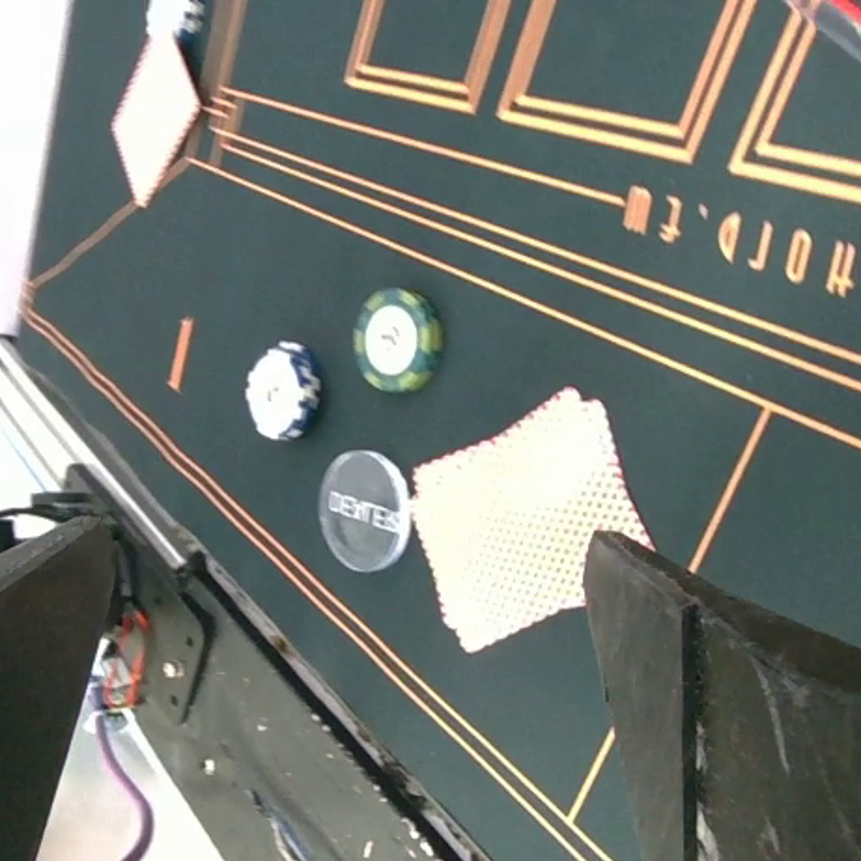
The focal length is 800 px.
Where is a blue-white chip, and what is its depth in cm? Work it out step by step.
Location: (282, 378)
Edge pixels: (282, 342), (282, 439)
Apparent span = 439 − 342 = 97 px
True span ≈ 4.4 cm
Distance from the camera = focal length × true span / apparent span = 800 × 4.4 / 97 = 36.3 cm
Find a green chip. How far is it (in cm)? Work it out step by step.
Location: (398, 337)
Edge pixels: (397, 288), (397, 391)
Apparent span = 391 − 288 = 103 px
True span ≈ 4.0 cm
Distance from the camera = focal length × true span / apparent span = 800 × 4.0 / 103 = 31.1 cm
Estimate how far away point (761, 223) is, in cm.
21.9
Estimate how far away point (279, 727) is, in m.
0.388
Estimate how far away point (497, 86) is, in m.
0.285
